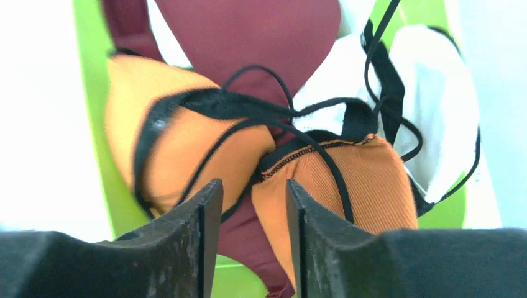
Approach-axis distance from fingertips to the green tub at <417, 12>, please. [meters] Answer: Projected onto the approach axis, the distance from the fingertips to the green tub at <417, 12> comes to 0.200 meters.
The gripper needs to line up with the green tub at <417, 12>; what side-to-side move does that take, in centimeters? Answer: Measured sideways from the fingers, the position of the green tub at <417, 12> is 16.5 centimeters right.
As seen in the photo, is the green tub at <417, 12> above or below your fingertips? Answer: In the photo, the green tub at <417, 12> is above the fingertips.
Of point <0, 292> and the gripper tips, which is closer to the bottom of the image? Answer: Point <0, 292> is nearer the bottom of the image than the gripper tips.
